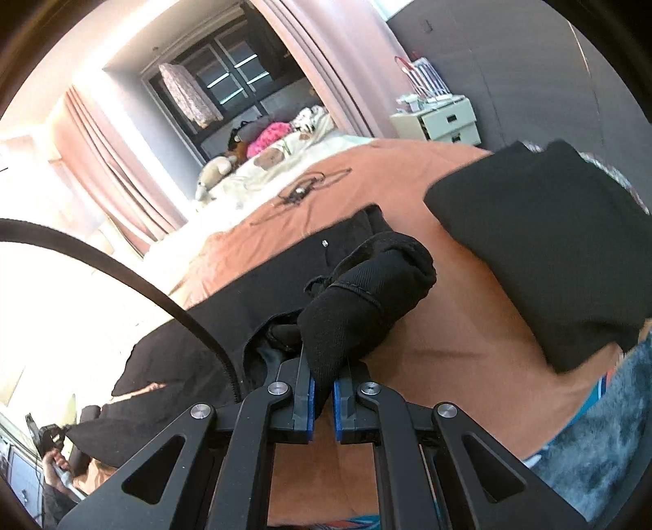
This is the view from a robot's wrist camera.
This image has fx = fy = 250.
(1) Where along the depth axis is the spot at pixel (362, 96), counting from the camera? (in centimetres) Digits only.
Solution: 138.5
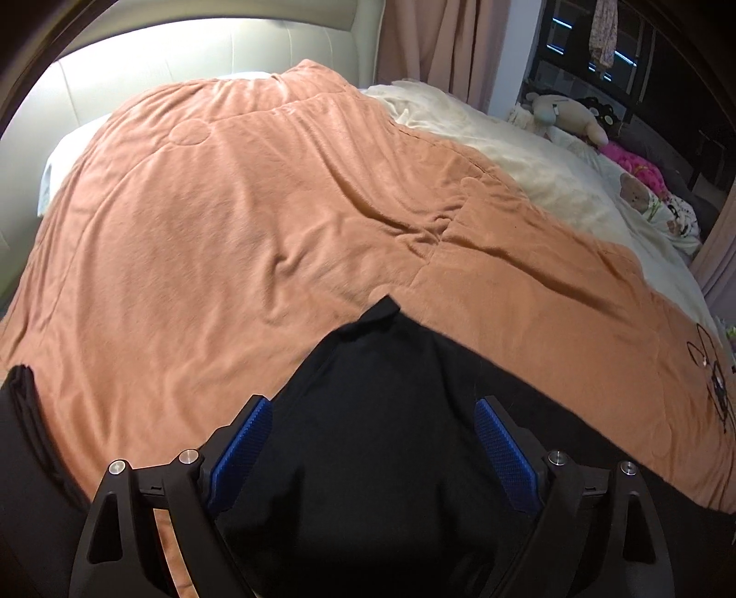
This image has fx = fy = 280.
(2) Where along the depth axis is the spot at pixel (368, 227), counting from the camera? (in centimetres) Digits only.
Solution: 31.8
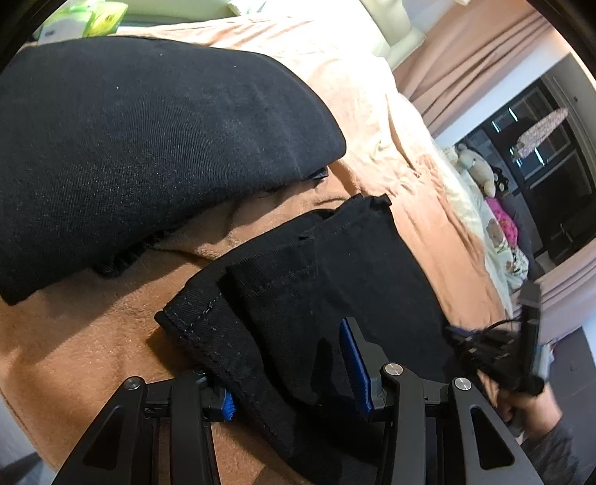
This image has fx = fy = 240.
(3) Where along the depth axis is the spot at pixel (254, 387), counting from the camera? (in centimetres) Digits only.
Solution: 8.2
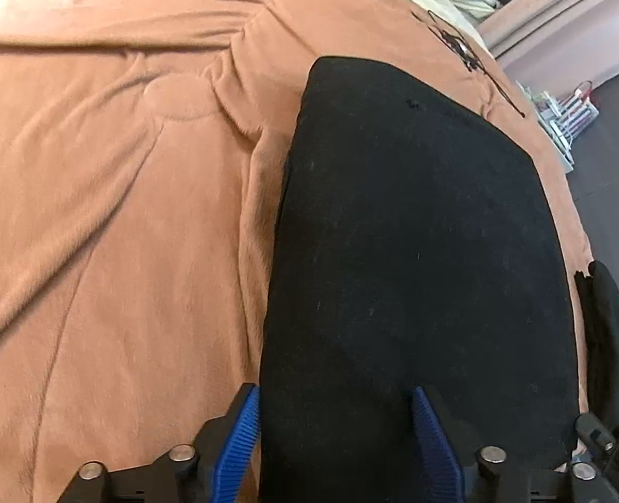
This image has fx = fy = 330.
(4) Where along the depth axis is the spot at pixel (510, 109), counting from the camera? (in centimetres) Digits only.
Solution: 55.7
